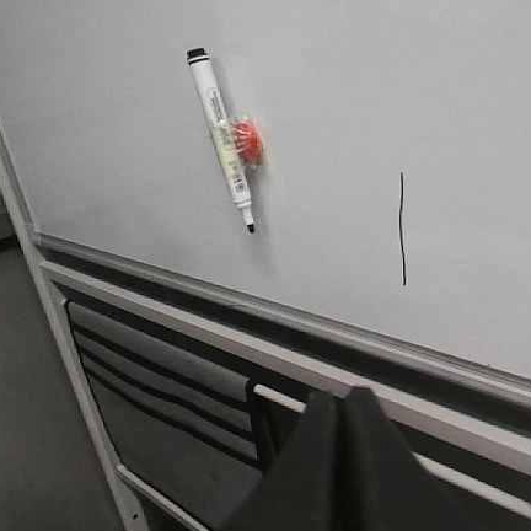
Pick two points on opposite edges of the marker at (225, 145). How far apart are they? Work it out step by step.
True span ~ 13.6 cm
Endpoints: (195, 49), (252, 231)
Apparent span = sqrt((252 - 195)**2 + (231 - 49)**2) = 191 px
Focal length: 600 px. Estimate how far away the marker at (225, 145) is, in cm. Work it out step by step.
Distance = focal length * true span / apparent span = 600 * 13.6 / 191 = 42.7 cm
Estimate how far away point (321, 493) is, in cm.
7.8
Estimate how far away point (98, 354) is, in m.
0.812
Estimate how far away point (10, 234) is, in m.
0.903
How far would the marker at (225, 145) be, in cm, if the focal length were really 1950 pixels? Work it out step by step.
Distance = focal length * true span / apparent span = 1950 * 13.6 / 191 = 138.8 cm
